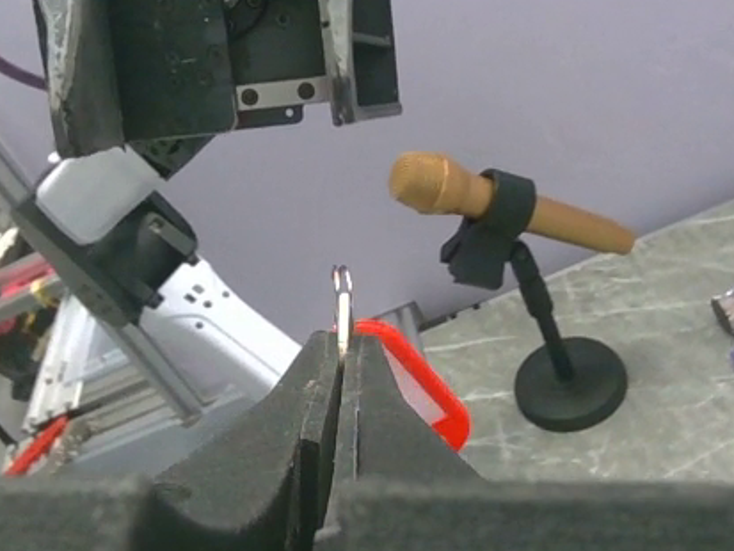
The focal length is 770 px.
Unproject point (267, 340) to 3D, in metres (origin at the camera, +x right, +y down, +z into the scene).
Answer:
(-0.080, 0.051, 0.620)

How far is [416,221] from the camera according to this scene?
882 millimetres

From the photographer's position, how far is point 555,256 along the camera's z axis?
2.967 feet

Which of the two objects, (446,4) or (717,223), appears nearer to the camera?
(446,4)

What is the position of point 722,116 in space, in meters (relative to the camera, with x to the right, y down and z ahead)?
(0.396, -0.178, 0.848)

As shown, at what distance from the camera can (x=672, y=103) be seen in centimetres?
83.0

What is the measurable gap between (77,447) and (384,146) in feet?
1.862

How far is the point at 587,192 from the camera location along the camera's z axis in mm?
880

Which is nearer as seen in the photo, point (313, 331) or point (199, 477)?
point (199, 477)

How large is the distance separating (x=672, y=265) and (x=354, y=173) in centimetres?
35.9

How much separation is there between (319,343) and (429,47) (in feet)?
2.194

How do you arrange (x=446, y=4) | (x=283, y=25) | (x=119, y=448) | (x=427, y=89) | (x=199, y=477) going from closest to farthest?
(x=199, y=477) → (x=283, y=25) → (x=446, y=4) → (x=427, y=89) → (x=119, y=448)

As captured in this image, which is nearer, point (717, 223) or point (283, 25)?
point (283, 25)

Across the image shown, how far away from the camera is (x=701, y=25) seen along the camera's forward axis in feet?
2.571

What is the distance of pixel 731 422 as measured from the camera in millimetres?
669

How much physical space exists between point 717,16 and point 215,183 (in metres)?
0.548

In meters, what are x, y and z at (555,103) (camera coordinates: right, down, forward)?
(0.200, -0.182, 0.811)

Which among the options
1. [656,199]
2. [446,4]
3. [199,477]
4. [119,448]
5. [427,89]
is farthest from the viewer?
[119,448]

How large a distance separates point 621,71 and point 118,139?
680 mm

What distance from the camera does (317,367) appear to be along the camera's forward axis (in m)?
0.123

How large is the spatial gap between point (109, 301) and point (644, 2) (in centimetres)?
58.3

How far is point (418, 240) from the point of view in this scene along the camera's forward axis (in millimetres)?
898

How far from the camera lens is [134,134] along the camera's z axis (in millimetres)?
262
